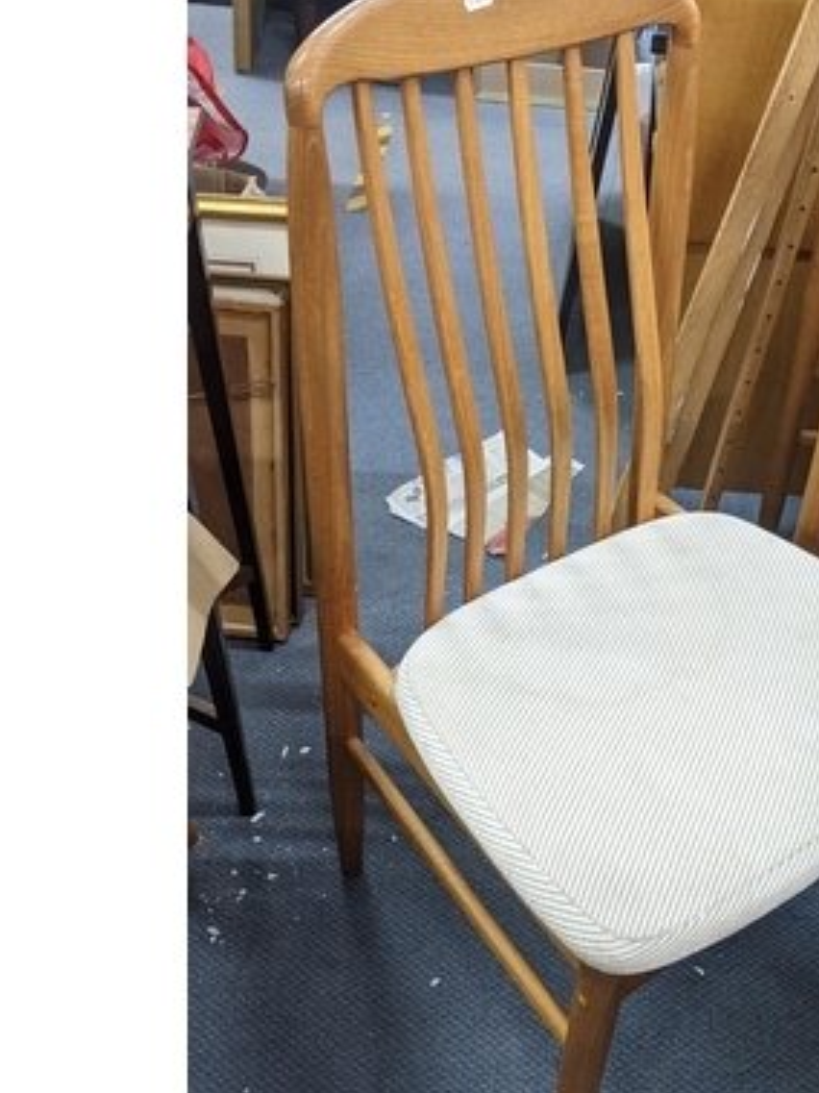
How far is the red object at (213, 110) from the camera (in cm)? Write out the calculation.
Edges: (192, 35), (200, 162)
Physical size ≈ 19.8 cm
Size in pixels = √((200 - 192)² + (162 - 35)²) = 127 px
Focal length ≈ 1310 px
Depth = focal length × physical size / size in pixels = 1310 × 19.8 / 127 = 204.2 cm
